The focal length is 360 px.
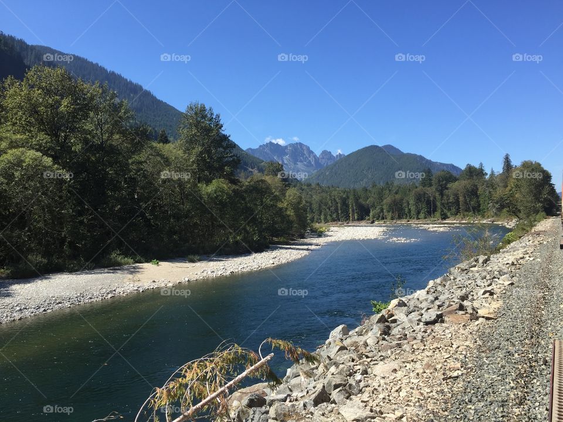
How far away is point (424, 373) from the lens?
677 centimetres

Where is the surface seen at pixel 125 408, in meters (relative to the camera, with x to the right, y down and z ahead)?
(-4.08, 5.15, 9.28)

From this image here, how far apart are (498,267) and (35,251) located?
29384 mm

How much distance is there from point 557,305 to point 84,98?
3463cm

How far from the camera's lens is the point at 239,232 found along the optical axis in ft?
146

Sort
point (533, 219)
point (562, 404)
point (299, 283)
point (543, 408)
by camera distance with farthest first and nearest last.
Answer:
point (533, 219), point (299, 283), point (543, 408), point (562, 404)

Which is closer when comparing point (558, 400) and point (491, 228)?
point (558, 400)

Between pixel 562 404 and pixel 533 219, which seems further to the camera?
pixel 533 219

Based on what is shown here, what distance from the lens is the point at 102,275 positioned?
84.1 feet

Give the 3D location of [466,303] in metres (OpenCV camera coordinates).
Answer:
(5.83, 2.93, 11.20)

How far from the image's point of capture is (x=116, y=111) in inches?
1329

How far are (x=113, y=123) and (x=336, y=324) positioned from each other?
2898cm

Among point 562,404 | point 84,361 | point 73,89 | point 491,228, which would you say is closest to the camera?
point 562,404

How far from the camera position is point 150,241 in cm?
3525

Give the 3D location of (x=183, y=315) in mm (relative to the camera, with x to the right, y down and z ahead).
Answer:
(-4926, 5252, 17938)

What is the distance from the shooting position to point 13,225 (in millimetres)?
24734

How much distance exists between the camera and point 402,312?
12.5m

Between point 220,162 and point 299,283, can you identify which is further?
point 220,162

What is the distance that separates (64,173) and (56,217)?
11.1ft

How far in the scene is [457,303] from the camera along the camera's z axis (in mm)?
11016

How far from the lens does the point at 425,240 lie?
55125 mm

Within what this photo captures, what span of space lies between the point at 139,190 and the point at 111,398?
28.8m

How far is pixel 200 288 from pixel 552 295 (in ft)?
65.1
